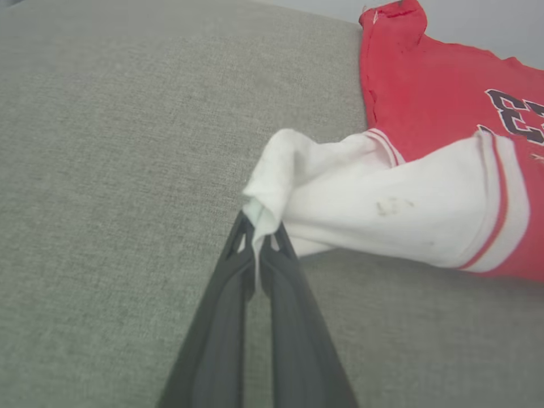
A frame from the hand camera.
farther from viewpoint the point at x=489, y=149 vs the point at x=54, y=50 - the point at x=54, y=50
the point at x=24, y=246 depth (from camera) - 133 mm
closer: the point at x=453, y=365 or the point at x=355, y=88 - the point at x=453, y=365
